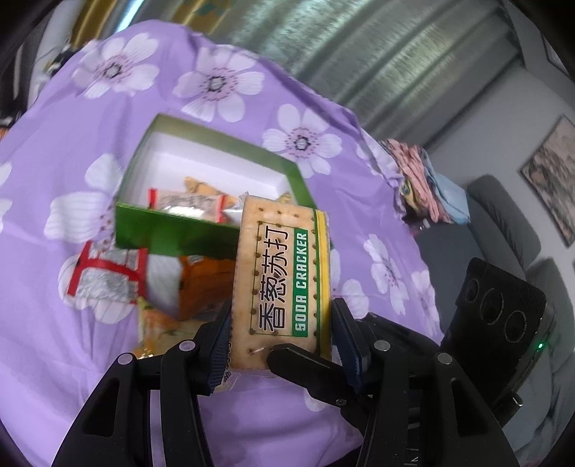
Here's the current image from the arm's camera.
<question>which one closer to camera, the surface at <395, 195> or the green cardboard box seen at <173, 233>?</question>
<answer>That would be the green cardboard box seen at <173, 233>.</answer>
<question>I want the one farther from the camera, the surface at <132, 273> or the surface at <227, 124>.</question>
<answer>It's the surface at <227, 124>.</answer>
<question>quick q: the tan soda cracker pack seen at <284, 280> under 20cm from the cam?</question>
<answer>yes</answer>
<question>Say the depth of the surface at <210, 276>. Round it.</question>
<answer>About 19cm from the camera.</answer>
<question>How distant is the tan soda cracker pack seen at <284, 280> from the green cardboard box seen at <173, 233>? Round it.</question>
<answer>Roughly 14cm in a straight line.</answer>
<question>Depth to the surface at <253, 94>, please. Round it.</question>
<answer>Its depth is about 47cm.</answer>
